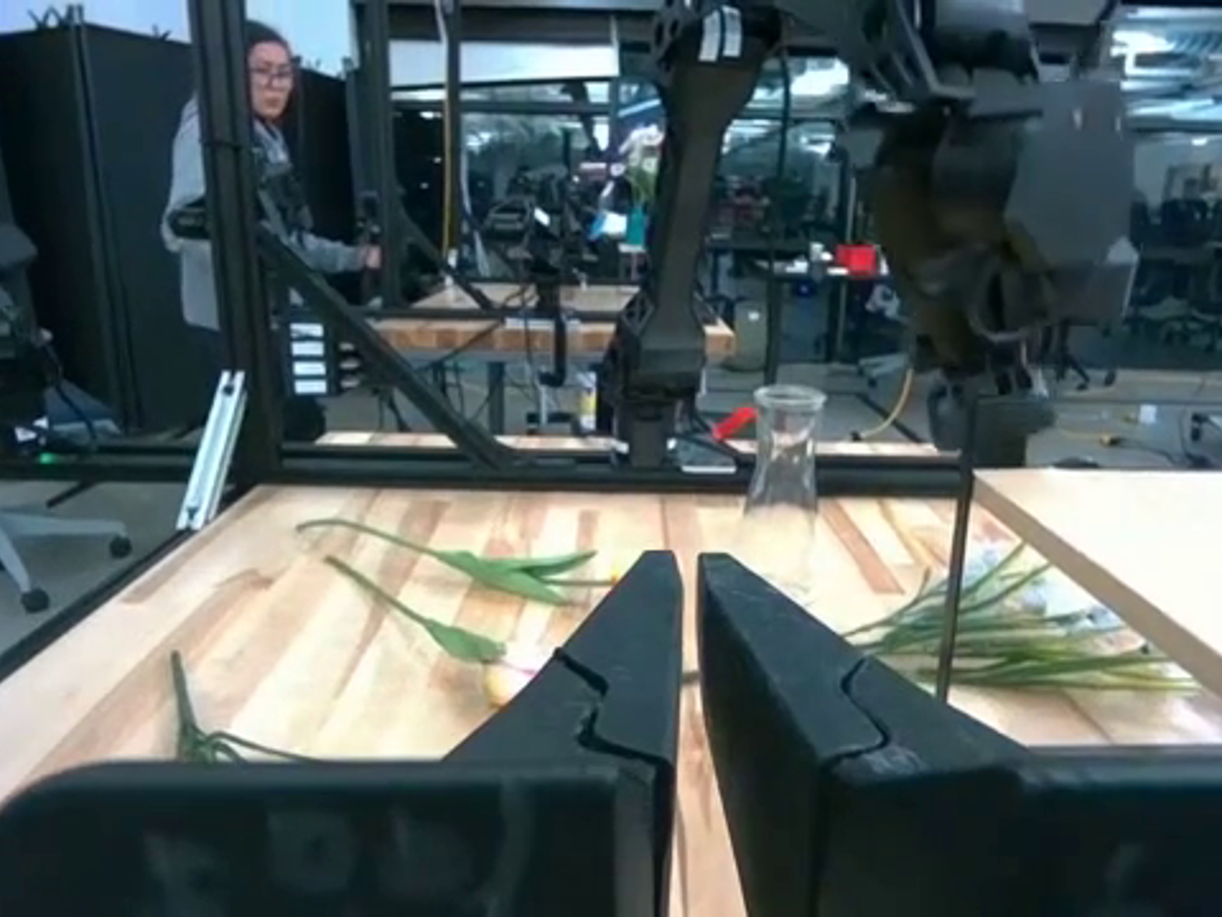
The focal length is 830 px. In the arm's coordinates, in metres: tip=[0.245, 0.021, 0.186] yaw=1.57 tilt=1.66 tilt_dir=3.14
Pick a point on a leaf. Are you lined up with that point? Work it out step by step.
Leaf: at (464, 645)
Where the gripper would land, going straight down: below the picture
Gap right in the picture ~ -0.109 m
Gap up in the picture ~ 0.338 m
Picture right, in the arm's axes = (cos(yaw), sin(yaw)) = (cos(1.57), sin(1.57)) = (0.001, 1.000)
Picture up, in the arm's axes = (-sin(yaw), cos(yaw)) = (-1.000, 0.001)
Move = gap right * picture right + gap up * picture up = -0.109 * (0.001, 1.000) + 0.338 * (-1.000, 0.001) = (-0.338, -0.109) m
Target = tip + move = (0.245, 0.021) + (-0.338, -0.109) = (-0.093, -0.088) m
Length of the move = sqrt((-0.338)**2 + (-0.109)**2) = 0.355 m
Lined up (within 0.02 m)? 0.355 >= 0.02, so no
